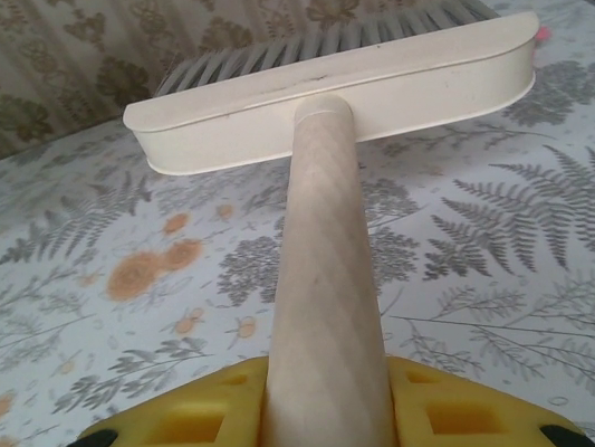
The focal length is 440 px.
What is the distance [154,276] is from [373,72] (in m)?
0.263

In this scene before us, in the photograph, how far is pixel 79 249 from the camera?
0.398 metres

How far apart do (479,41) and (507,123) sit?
0.757 feet

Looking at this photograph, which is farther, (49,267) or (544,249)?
(49,267)

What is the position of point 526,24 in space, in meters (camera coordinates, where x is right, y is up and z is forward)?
(0.077, 0.067, 0.139)

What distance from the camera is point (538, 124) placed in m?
0.329

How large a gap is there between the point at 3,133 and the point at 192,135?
1.845 ft

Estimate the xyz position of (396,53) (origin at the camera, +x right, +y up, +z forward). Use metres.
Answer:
(0.034, 0.058, 0.145)

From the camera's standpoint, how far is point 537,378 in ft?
0.708

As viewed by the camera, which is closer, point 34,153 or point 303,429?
point 303,429

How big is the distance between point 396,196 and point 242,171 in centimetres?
14.9

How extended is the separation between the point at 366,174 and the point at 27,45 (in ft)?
1.442

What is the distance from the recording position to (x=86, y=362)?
312 mm

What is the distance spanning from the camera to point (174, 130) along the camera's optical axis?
15.7 centimetres

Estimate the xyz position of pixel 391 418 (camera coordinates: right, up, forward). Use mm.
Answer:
(16, -32, 72)

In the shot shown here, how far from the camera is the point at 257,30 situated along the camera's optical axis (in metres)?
0.537

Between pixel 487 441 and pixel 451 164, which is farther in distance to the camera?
pixel 451 164

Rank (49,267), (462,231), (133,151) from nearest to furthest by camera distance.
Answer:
(462,231)
(49,267)
(133,151)

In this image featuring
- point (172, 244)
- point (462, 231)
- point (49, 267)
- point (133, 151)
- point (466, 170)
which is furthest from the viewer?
point (133, 151)

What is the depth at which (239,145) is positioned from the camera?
6.26 inches

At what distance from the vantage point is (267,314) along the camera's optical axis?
292 millimetres

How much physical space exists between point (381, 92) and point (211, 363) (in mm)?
208

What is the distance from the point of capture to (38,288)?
0.380 m
